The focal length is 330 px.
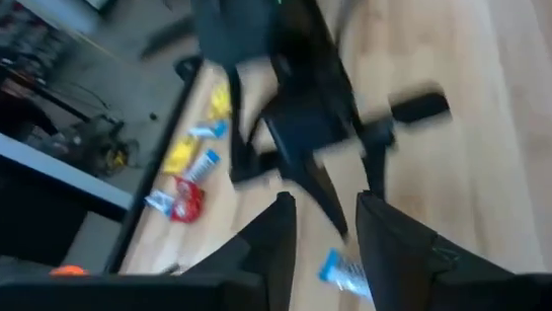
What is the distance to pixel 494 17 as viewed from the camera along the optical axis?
0.39 meters

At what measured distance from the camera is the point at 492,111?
0.33m

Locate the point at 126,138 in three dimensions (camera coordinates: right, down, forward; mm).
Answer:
(-1296, -151, 2919)

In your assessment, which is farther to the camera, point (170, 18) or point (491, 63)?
point (170, 18)

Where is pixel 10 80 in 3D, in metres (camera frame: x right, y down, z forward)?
(-2.112, -0.600, 2.718)

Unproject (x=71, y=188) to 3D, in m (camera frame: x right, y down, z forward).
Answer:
(-1.008, 0.164, 1.678)

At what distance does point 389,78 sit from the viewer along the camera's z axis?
17.33 inches

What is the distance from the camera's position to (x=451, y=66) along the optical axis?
392mm

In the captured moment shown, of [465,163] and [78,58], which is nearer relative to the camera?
[465,163]

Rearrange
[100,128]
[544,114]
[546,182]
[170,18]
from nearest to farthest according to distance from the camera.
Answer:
[546,182], [544,114], [100,128], [170,18]

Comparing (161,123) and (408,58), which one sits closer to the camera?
(408,58)

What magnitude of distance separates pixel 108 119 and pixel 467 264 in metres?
3.60

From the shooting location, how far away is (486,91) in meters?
0.35

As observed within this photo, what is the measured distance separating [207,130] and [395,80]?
0.35m

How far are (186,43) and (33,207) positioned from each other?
188.6 cm

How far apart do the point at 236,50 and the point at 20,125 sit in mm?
3414

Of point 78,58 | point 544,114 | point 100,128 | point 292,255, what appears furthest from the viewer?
point 78,58

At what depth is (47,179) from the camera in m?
1.60

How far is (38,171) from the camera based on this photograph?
1.56 metres

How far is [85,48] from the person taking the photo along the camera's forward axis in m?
5.29

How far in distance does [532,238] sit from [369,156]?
15.8 centimetres

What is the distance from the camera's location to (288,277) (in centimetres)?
8.6

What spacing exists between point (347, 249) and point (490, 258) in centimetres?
13.5
